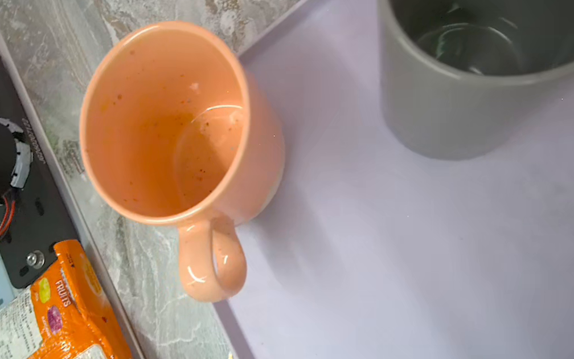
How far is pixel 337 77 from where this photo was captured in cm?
25.8

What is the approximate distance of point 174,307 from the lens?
0.855 feet

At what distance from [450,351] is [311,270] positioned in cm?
8.6

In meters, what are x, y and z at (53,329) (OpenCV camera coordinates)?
(-0.166, 0.099, 0.244)

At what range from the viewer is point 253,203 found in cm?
20.6

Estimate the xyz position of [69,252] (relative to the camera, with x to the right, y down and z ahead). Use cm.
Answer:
(-16.2, 5.1, 26.3)

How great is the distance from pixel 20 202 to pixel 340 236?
262 mm

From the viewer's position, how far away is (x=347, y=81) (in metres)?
0.257

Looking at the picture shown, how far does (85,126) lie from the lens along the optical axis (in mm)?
185

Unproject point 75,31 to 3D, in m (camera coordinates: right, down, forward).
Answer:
(-0.181, -0.117, 0.318)

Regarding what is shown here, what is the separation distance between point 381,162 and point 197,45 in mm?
125

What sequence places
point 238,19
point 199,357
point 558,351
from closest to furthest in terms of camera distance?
point 558,351 < point 199,357 < point 238,19

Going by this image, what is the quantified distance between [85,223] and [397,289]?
23.4 cm

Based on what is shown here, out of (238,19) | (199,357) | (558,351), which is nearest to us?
(558,351)

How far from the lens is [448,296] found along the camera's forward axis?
22.5cm

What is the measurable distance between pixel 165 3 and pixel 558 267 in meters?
0.301

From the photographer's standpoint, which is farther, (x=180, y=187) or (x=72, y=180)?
(x=72, y=180)

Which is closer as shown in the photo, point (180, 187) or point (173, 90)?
point (173, 90)

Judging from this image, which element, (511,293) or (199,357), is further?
(199,357)

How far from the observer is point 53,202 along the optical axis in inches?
11.37

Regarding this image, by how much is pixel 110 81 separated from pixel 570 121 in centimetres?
24.0

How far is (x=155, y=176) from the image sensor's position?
233 mm

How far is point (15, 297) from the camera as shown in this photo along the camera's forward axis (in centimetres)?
26.6
